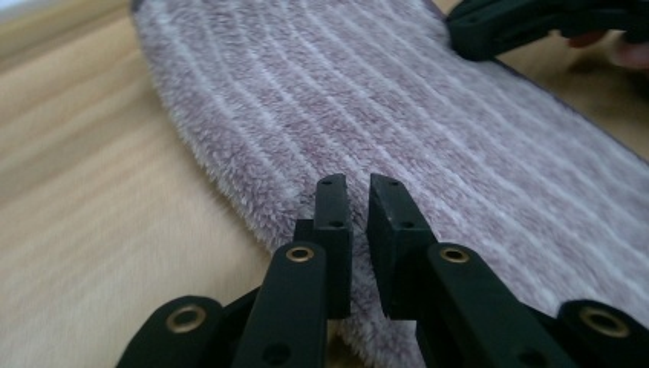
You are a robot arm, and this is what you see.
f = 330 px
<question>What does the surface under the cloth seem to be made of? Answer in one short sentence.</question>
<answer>It seems to be made of wood.</answer>
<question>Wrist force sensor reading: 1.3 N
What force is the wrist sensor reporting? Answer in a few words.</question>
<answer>1.3 N</answer>
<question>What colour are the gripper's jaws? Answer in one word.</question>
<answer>Black</answer>
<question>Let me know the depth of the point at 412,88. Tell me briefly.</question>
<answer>Depth: 15.0 cm.</answer>
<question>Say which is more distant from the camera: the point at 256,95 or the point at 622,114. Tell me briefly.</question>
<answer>It's the point at 622,114.</answer>
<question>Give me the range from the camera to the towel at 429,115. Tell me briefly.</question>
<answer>Somewhere near 14.1 cm.</answer>
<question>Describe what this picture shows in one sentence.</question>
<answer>A black gripper is poised over a striped, fluffy greyish-purple cloth on a light wooden surface, with another black tool and some fingertips at the upper right.</answer>
